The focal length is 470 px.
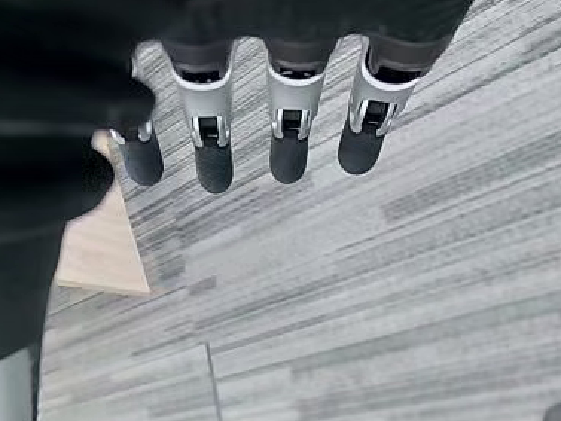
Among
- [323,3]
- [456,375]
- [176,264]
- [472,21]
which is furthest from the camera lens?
[176,264]

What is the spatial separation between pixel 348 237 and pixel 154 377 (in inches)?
17.53

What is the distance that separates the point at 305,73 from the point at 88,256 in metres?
0.706

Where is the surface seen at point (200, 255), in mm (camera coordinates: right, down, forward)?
(-143, 79, 829)

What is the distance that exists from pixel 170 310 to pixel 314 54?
2.558 ft

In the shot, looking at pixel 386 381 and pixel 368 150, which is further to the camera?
pixel 386 381

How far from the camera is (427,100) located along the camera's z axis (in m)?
0.685

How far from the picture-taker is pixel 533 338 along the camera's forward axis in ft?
1.851

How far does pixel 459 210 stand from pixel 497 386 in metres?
0.215

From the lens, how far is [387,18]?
0.258ft

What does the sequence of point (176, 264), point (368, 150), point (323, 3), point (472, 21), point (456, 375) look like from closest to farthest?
point (323, 3) → point (368, 150) → point (456, 375) → point (472, 21) → point (176, 264)

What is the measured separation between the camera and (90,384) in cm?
90.3

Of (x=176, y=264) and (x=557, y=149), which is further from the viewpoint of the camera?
(x=176, y=264)

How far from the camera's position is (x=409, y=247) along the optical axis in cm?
65.2

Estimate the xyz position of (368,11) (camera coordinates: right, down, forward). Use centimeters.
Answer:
(1.2, -2.8, 7.6)

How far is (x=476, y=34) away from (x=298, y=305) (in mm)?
416

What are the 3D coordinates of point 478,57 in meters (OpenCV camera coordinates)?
(0.238, -0.183, 0.665)

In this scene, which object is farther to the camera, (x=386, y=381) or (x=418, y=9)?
(x=386, y=381)

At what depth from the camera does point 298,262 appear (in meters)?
0.729

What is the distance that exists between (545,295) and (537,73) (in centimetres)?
25.5

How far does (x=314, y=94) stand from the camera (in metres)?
0.147

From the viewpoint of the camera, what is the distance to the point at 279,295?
73.1 centimetres

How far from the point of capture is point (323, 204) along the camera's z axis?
729 mm
